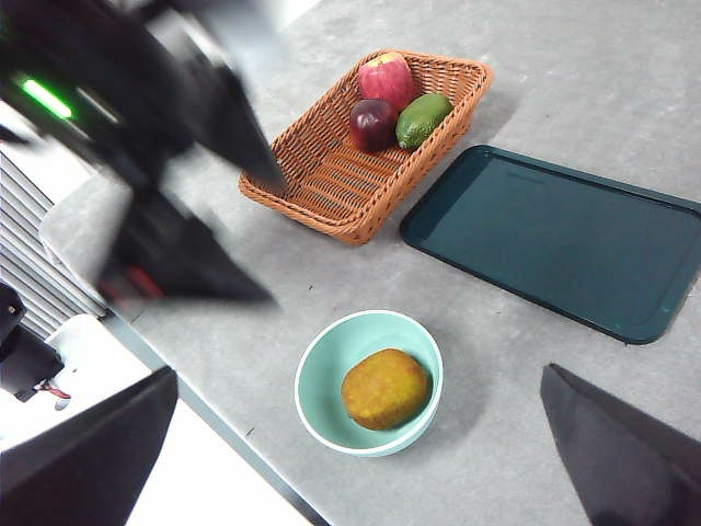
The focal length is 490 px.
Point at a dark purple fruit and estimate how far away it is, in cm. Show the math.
Pixel: (374, 122)
Opposite edges: (374, 99), (374, 152)
Apparent size = 152 − 99 = 53 px
True size ≈ 6.3 cm
Depth = focal length × true size ÷ apparent size = 490 × 6.3 ÷ 53 = 58.2 cm
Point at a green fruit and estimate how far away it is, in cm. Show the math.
Pixel: (422, 119)
Opposite edges: (398, 142), (444, 95)
Apparent size = √((444 − 398)² + (142 − 95)²) = 66 px
True size ≈ 7.5 cm
Depth = focal length × true size ÷ apparent size = 490 × 7.5 ÷ 66 = 55.7 cm
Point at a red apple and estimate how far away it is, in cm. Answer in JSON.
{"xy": [385, 80], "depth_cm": 60.4}
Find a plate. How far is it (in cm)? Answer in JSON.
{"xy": [560, 240], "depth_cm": 47.7}
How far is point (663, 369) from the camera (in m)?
0.38
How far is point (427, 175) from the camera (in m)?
0.58
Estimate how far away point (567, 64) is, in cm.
64.1
